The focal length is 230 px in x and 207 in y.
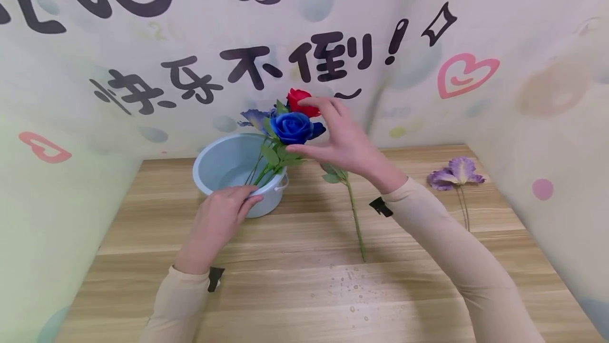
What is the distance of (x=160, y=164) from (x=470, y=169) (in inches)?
34.45

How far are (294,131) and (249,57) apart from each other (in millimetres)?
200

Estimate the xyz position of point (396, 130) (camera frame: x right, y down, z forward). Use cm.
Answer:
(26.0, -12.9, 64.5)

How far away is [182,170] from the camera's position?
659 millimetres

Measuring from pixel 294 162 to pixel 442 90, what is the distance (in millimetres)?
411

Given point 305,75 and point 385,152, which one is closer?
point 305,75

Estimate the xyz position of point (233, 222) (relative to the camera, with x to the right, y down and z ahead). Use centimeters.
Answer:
(-11.6, 9.0, 36.5)

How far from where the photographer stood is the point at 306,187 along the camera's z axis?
627 mm

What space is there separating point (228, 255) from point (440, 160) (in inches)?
25.07

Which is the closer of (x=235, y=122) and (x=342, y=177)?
(x=235, y=122)

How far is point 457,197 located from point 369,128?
0.30 metres

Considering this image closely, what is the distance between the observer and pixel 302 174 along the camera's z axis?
2.172 feet

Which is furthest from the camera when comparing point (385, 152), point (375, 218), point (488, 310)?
point (385, 152)

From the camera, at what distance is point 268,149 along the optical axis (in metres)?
0.44

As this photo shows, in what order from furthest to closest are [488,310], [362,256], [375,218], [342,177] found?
[342,177] > [375,218] > [362,256] > [488,310]

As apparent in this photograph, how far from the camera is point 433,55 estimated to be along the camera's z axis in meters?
0.47

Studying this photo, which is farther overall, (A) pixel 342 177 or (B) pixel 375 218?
(A) pixel 342 177

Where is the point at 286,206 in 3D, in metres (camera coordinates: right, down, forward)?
(-0.048, 0.100, 0.584)

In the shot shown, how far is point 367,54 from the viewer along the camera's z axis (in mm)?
429

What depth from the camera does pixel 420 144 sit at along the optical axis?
690 mm

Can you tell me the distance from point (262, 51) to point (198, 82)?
0.491 feet

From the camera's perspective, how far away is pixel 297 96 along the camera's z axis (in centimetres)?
43.2

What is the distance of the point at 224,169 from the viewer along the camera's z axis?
1.798ft
